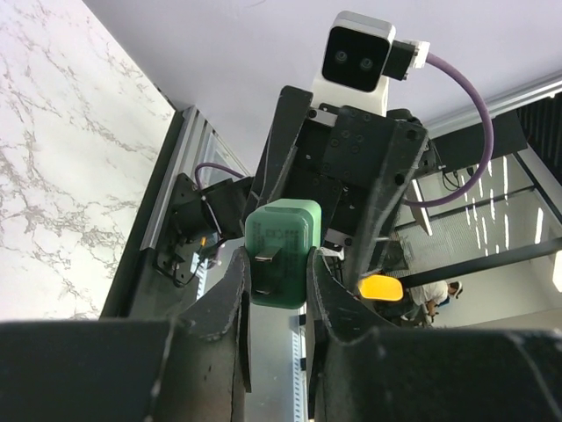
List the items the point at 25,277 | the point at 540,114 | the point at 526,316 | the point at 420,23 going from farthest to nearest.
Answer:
the point at 526,316 > the point at 540,114 > the point at 420,23 > the point at 25,277

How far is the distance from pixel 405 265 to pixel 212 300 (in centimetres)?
434.8

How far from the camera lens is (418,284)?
4383mm

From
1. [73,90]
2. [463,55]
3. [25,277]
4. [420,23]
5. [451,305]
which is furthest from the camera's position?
[451,305]

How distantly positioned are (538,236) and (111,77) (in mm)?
4790

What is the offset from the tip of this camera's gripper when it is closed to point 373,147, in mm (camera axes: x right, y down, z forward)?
(61, -62, 83)

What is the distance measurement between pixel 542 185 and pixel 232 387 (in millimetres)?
4748

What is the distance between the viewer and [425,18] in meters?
0.612

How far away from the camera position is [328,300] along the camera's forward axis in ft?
0.289

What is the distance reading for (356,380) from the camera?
0.030 m

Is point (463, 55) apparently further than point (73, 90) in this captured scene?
Yes

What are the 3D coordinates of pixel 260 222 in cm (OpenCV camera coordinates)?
(-1.0, 0.4, 13.9)

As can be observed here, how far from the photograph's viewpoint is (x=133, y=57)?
0.618m

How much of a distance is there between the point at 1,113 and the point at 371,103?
1.254ft

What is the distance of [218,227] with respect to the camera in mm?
518

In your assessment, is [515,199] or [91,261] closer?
[91,261]

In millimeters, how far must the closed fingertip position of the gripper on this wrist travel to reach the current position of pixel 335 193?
101

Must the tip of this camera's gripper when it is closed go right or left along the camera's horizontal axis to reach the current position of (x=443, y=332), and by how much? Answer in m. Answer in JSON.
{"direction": "right", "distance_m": 0.017}

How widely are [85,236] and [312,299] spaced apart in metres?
0.403

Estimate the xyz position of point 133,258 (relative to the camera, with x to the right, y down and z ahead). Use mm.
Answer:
(-210, 63, 473)

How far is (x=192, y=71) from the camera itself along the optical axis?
0.696 meters

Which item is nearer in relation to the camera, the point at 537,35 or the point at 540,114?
the point at 537,35

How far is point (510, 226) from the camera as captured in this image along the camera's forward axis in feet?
13.653

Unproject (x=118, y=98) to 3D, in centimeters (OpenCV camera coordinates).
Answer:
(-26.3, -17.8, 53.7)

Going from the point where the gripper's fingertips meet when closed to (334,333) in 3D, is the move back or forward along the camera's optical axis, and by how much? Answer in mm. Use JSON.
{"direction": "back", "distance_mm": 116}

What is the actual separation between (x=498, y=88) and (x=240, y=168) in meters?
0.601

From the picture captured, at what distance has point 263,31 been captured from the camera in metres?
0.638
